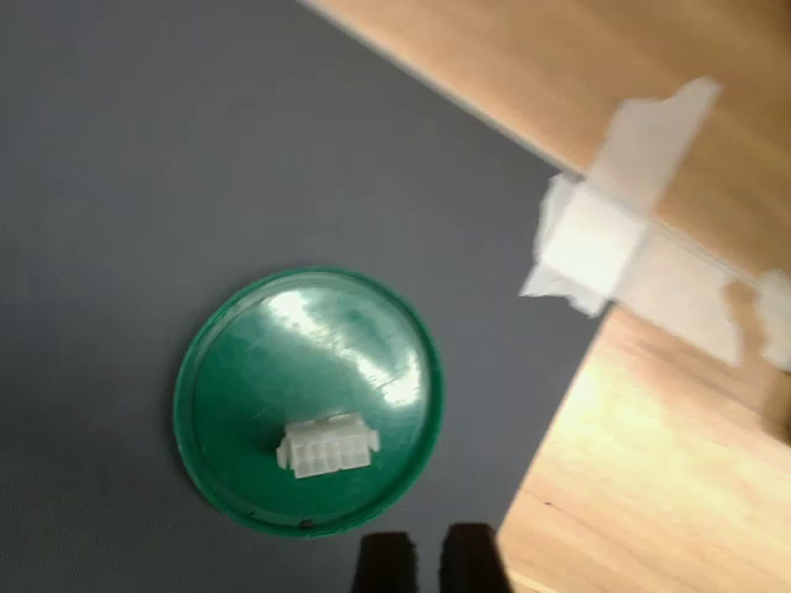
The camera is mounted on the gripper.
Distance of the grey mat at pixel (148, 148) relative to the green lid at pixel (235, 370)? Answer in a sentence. The Euclidean distance from the green lid to the grey mat measures 0.073 m.
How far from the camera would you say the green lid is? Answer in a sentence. The green lid has a depth from the camera of 0.238 m.
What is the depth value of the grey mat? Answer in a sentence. From where the picture was taken, the grey mat is about 0.232 m away.
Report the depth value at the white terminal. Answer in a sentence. Seen from the camera, the white terminal lies at a depth of 0.224 m.
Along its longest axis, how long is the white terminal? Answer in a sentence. Measured end to end, the white terminal is approximately 0.032 m.
